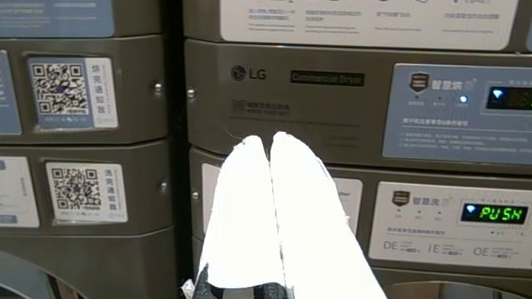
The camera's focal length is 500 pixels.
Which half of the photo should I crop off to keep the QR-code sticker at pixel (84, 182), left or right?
Right.
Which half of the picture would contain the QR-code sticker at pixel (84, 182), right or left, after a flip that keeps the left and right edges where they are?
Left.
